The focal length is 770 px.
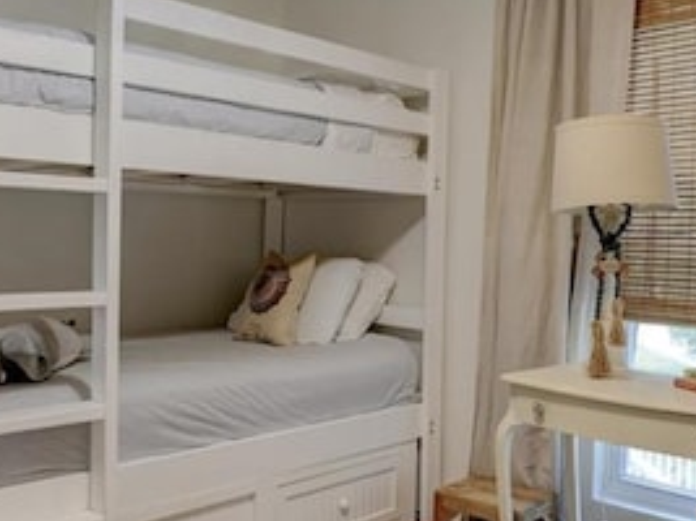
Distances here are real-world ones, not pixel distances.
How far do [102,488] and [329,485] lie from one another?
87 centimetres

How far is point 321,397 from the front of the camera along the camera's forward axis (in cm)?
267

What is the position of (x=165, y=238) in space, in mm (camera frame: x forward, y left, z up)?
(3430, 788, 98)

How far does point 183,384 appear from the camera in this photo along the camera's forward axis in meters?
2.34

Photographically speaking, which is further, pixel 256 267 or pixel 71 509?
pixel 256 267

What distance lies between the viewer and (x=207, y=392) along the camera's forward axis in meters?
2.37

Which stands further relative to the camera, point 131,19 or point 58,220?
point 58,220

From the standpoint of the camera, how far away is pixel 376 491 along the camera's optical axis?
114 inches

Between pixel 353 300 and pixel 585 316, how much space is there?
0.96 meters

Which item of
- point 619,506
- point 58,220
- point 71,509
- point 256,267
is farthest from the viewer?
point 256,267

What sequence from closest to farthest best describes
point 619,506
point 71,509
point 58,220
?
point 71,509
point 619,506
point 58,220

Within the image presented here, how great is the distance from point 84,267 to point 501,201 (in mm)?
1673

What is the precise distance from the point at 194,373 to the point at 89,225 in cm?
107

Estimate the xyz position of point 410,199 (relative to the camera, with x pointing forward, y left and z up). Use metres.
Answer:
(3.22, -0.27, 0.26)

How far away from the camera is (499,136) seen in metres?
2.81

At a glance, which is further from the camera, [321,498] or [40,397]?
[321,498]

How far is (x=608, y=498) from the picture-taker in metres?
2.67

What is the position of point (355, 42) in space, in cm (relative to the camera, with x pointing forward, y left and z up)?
(351, -5, 100)

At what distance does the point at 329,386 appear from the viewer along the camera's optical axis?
8.84 ft

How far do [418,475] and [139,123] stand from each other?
5.69ft

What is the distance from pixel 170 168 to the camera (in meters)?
2.23

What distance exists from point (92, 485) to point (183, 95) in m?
1.12

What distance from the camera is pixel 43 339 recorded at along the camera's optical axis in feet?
7.83
